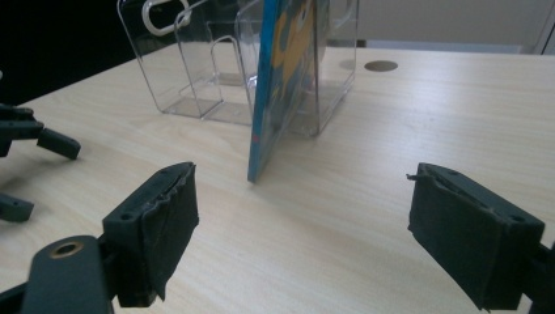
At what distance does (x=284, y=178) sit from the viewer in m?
0.261

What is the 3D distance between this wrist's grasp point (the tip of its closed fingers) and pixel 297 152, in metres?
0.177

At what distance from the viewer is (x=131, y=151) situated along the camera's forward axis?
329 millimetres

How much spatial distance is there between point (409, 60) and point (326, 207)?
1.107ft

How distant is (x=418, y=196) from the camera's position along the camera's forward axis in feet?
0.301

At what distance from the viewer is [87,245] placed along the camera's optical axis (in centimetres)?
6.0

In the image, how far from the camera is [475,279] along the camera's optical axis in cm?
7.1

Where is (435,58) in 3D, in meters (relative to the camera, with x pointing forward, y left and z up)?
(0.445, -0.249, 0.156)

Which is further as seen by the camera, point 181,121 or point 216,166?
point 181,121

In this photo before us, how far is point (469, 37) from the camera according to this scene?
1.267 m

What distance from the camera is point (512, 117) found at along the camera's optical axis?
0.296 m

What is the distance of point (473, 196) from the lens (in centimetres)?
7.2

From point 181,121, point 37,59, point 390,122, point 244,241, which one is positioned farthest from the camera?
point 37,59

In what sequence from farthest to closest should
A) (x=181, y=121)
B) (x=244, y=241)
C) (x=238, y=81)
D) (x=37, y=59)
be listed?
(x=37, y=59), (x=238, y=81), (x=181, y=121), (x=244, y=241)

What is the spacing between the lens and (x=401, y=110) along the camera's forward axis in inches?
13.02

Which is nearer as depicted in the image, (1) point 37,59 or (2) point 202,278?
(2) point 202,278

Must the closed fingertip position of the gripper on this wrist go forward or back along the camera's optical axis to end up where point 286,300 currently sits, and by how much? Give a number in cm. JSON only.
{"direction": "forward", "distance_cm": 6.1}

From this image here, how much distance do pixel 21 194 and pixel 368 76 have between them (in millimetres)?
444

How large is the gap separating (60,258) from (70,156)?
331 millimetres

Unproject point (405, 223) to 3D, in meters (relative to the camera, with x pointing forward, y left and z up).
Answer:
(0.207, -0.094, -0.048)

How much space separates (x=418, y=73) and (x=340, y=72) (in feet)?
0.497

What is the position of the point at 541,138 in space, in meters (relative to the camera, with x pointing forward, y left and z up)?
(0.266, -0.249, 0.018)

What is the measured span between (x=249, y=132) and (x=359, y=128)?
12.3 cm

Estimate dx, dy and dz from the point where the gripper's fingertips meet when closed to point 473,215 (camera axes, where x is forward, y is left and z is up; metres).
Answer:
(-0.042, -0.040, -0.008)

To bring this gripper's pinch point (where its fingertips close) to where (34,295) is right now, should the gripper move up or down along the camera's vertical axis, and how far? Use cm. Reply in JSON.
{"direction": "down", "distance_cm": 1.7}

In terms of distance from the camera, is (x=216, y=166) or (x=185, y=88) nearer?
(x=216, y=166)

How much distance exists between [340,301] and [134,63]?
61.9 cm
